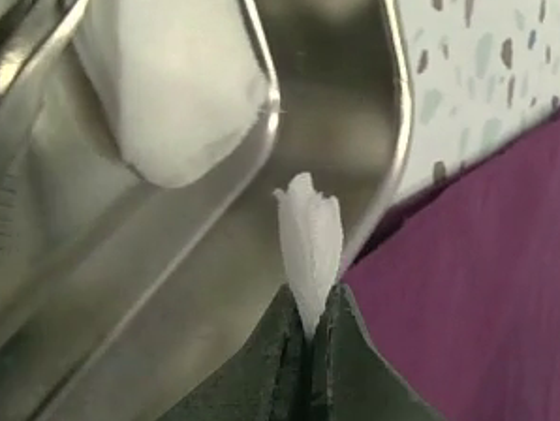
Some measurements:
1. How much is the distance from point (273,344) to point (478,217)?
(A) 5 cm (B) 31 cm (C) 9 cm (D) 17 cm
(B)
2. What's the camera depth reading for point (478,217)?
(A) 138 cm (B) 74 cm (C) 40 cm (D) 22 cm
(C)
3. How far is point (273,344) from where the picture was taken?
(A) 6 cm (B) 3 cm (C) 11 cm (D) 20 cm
(C)
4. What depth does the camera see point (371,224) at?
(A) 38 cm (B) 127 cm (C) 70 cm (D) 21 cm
(D)
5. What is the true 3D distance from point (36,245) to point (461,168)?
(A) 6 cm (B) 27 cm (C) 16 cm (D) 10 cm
(B)
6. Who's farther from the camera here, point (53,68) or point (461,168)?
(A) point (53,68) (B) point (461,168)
(B)
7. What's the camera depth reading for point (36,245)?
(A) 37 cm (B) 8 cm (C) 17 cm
(C)
